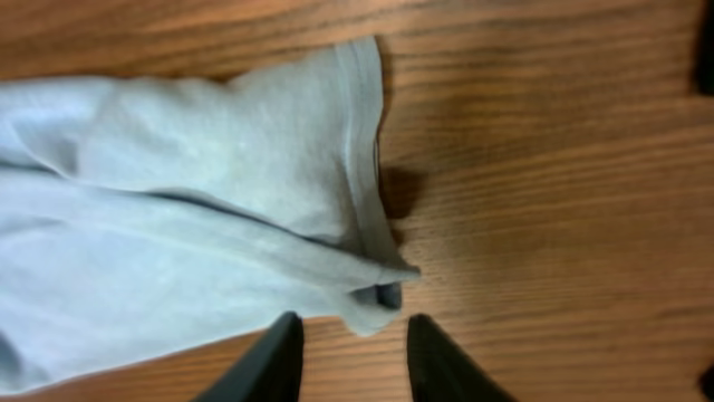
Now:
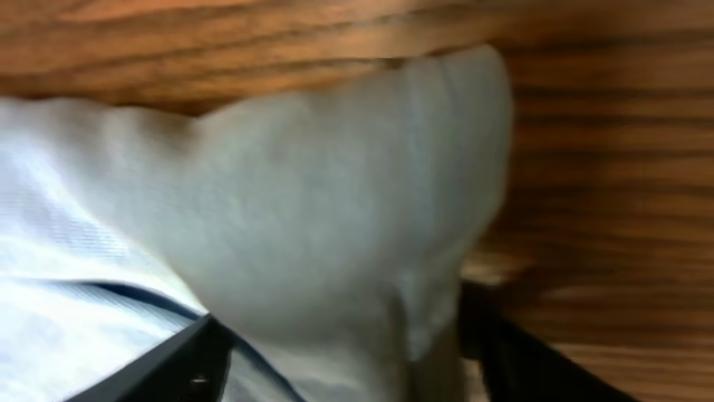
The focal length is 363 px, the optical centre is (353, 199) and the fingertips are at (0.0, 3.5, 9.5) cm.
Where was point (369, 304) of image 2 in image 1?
[328, 162]
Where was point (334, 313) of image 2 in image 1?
[312, 165]
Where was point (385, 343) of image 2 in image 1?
[338, 186]
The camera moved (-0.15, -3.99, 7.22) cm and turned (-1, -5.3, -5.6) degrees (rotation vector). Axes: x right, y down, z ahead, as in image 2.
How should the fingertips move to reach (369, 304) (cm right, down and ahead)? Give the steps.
Same point in image 1: (328, 162)
Lens distortion: small
With the camera's turn undone = (328, 162) rotated by (1, 5.3, 5.6) degrees = (366, 155)
Parallax in y = 155 - 304 = -149 px
Pixels from centre = 155 - 199 = -44 px
Depth = (focal length * move down - pixels from centre * move ahead) / parallax = (363 * (-3.99) - (-44) * 7.22) / (-149) = (-1448.37 - (-317.68)) / (-149) = -1130.69 / (-149) = 7.6 cm
Right of the camera = (x - centre x) * depth / focal length = (369 - 353) * 7.6 / 363 = 0.3 cm
Down from the camera = (y - centre y) * depth / focal length = (304 - 199) * 7.6 / 363 = 2.2 cm
From the fingertips = (right, down, depth) - fingertips = (0.3, 2.2, 7.6) - (0.0, 3.5, 9.5) = (0.3, -1.3, -1.9) cm
Would the fingertips close on that exact spot? no
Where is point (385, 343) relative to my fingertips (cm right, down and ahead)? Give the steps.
Same point in image 1: (338, 186)
Lens distortion: small
With the camera's turn undone = (338, 186) rotated by (1, 5.3, 5.6) degrees = (373, 180)
Parallax in y = 180 - 343 = -163 px
Pixels from centre = 180 - 199 = -19 px
Depth = (focal length * move down - pixels from centre * move ahead) / parallax = (363 * (-3.99) - (-19) * 7.22) / (-163) = (-1448.37 - (-137.18)) / (-163) = -1311.19 / (-163) = 8.0 cm
Right of the camera = (x - centre x) * depth / focal length = (385 - 353) * 8.0 / 363 = 0.7 cm
Down from the camera = (y - centre y) * depth / focal length = (343 - 199) * 8.0 / 363 = 3.2 cm
From the fingertips = (right, down, depth) - fingertips = (0.7, 3.2, 8.0) - (0.0, 3.5, 9.5) = (0.7, -0.3, -1.5) cm
Would the fingertips close on that exact spot? yes
